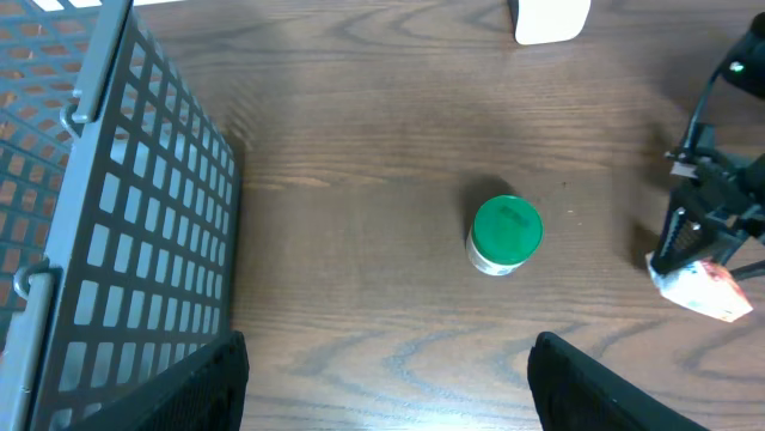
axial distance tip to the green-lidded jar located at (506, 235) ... 25.6 centimeters
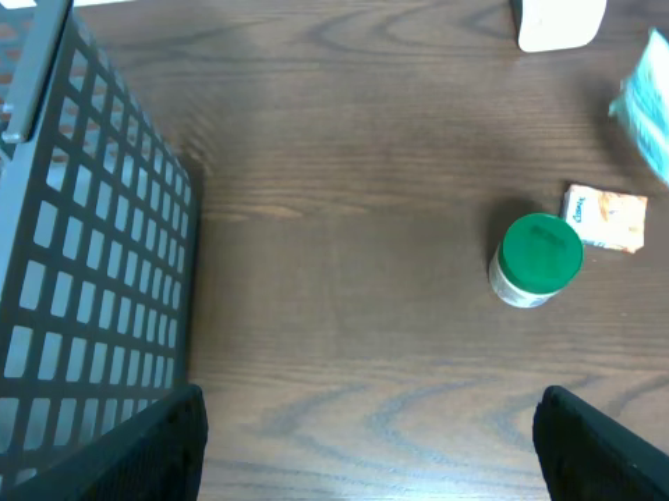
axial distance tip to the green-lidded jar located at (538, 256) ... 25.8 centimeters
